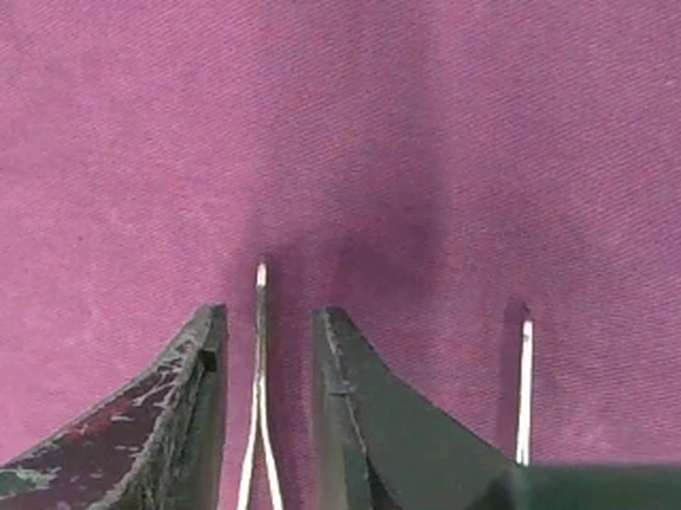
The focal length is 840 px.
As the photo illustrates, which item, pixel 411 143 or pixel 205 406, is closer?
pixel 205 406

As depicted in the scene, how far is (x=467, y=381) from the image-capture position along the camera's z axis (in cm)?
15.3

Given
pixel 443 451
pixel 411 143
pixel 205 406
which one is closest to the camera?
pixel 443 451

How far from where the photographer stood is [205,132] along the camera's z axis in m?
0.151

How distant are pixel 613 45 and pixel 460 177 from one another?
33mm

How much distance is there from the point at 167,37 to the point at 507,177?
0.065 m

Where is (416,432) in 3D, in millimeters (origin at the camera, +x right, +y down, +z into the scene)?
(8, 19, 90)

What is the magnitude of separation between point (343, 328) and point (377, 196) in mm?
29

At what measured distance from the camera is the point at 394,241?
150 millimetres

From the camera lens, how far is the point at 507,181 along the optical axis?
0.473ft

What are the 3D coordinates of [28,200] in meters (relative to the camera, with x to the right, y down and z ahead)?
(-0.061, -0.011, 0.160)

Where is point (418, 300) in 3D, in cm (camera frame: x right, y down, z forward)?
(1.4, 0.8, 15.1)

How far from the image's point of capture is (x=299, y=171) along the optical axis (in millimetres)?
150

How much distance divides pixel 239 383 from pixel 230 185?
0.038 m

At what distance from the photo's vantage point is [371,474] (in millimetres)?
80

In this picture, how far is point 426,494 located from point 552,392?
0.087 meters

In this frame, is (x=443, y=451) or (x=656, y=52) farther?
(x=656, y=52)

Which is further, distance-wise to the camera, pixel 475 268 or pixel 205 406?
pixel 475 268

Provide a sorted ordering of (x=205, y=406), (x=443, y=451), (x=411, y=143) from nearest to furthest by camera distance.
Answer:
(x=443, y=451) → (x=205, y=406) → (x=411, y=143)

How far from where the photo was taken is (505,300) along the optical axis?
14.9 centimetres

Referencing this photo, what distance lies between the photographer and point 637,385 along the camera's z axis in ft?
0.488

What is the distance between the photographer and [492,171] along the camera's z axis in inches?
5.67

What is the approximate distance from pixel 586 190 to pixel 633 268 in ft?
0.051
